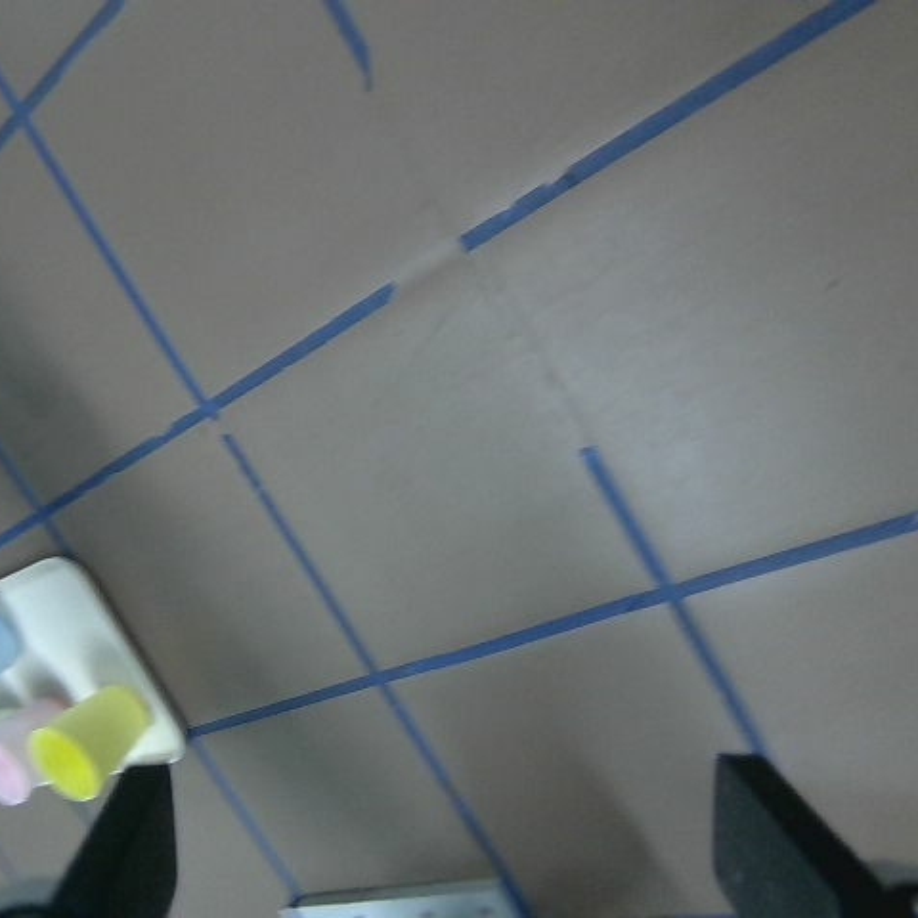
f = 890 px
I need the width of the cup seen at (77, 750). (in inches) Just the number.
2.6
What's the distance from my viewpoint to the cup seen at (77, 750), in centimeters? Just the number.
75.9
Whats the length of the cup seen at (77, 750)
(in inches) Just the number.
4.2
